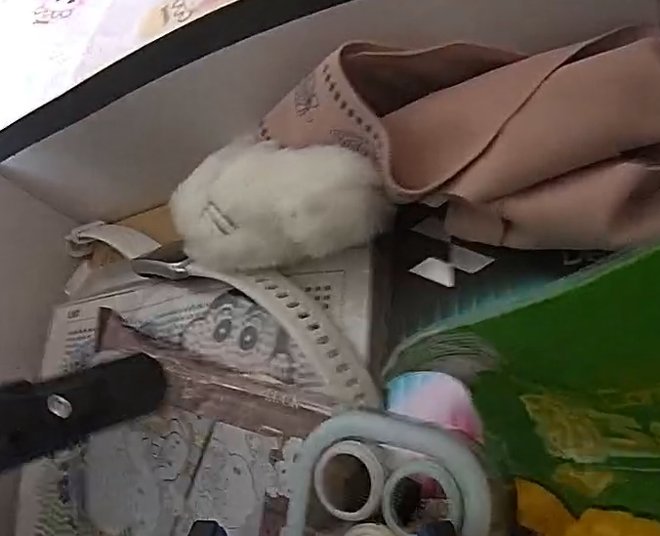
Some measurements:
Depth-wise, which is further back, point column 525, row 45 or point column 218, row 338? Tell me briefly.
point column 218, row 338
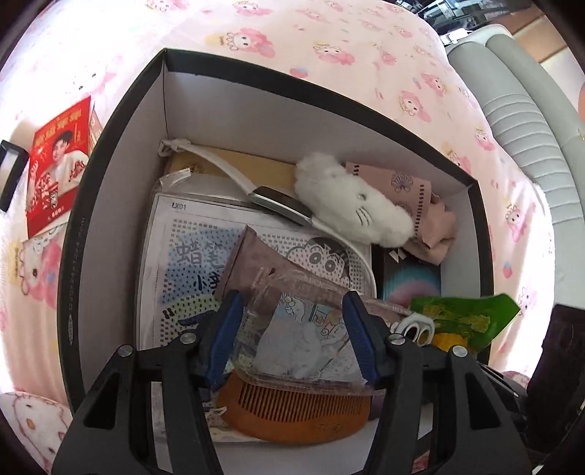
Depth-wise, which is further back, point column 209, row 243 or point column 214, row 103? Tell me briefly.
point column 209, row 243
